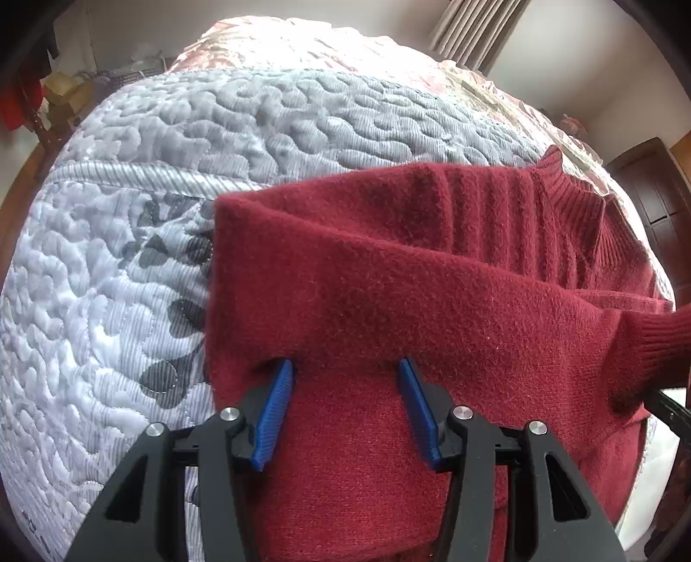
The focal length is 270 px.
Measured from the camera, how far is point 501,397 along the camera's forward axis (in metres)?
0.113

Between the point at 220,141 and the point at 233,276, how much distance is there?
0.095m

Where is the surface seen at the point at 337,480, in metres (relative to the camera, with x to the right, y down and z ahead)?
(-0.003, 0.081, 0.095)

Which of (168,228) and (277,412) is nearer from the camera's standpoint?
(277,412)

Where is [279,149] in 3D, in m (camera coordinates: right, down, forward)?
(-0.040, -0.089, 0.142)

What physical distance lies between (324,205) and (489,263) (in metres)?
0.096

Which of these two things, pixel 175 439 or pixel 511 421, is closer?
pixel 175 439

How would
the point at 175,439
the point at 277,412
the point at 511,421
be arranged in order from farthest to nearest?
the point at 511,421, the point at 277,412, the point at 175,439

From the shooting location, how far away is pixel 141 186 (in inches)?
4.44

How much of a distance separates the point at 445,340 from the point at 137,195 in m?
0.187

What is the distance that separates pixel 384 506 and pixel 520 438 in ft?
0.229

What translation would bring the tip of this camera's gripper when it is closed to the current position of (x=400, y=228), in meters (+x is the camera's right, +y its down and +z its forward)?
(0.029, -0.069, 0.002)

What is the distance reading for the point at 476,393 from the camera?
4.48 inches

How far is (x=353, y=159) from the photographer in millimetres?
148

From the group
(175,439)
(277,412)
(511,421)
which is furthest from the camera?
(511,421)

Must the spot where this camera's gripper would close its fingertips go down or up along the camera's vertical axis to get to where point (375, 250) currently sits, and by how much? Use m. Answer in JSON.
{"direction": "up", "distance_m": 0.053}

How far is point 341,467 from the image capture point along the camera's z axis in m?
0.098

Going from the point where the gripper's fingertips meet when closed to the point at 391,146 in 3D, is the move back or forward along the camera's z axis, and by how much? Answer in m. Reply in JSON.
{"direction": "forward", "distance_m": 0.023}

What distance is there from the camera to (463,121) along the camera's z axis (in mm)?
167

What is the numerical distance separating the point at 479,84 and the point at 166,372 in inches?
44.70

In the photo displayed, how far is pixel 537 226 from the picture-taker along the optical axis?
144 millimetres

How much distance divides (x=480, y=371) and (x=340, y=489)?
0.086m

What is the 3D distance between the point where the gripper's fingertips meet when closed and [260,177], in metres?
0.113

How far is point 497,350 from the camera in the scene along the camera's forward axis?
115mm

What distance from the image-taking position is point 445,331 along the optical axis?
4.47 inches

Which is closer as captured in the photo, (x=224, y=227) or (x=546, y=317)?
(x=224, y=227)

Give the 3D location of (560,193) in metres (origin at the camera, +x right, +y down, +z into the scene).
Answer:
(0.176, -0.082, 0.150)
